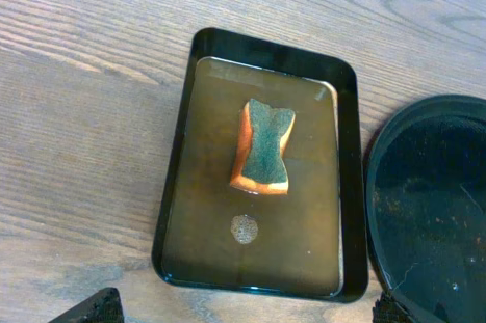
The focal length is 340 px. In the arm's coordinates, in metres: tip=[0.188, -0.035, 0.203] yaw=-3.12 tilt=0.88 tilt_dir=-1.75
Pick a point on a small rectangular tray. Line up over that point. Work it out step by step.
Small rectangular tray: pixel (220, 45)
Going straight down, the gripper lands at: (186, 321)
Offset right in the picture ~ 0.011 m
Offset up in the picture ~ 0.284 m
Picture right, in the arm's axes = (cos(yaw), sin(yaw)) = (cos(-3.12), sin(-3.12)) = (-1.000, -0.022)
Picture up, in the arm's axes = (-sin(yaw), cos(yaw)) = (0.022, -1.000)
Move = offset right * picture right + offset up * picture up = 0.011 * (-1.000, -0.022) + 0.284 * (0.022, -1.000) = (-0.005, -0.284) m
Goal = tip + move = (0.188, -0.035) + (-0.005, -0.284) = (0.183, -0.319) m
Length of the move = sqrt((-0.005)**2 + (-0.284)**2) = 0.284 m
Lined up already (within 0.02 m)? 0.284 >= 0.02, so no
